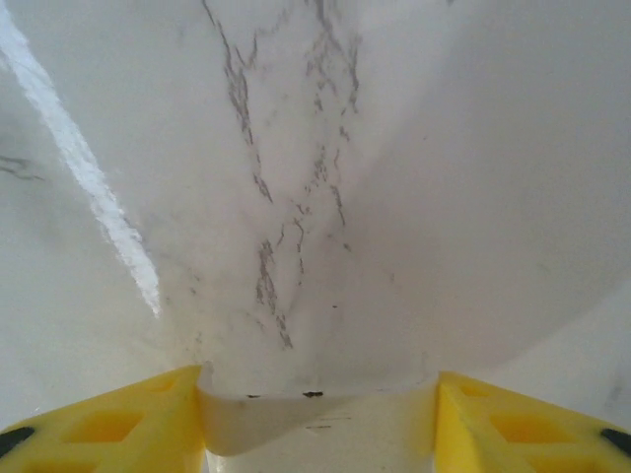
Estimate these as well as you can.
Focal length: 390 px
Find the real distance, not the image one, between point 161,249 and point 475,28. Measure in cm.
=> Roughly 8.5 cm
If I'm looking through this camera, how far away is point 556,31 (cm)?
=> Roughly 8.1 cm
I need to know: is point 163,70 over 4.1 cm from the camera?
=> Yes
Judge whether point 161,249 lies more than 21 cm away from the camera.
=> No
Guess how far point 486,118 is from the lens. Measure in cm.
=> Roughly 8.6 cm
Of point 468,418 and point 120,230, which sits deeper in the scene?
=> Point 120,230
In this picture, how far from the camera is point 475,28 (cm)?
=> Roughly 8.0 cm
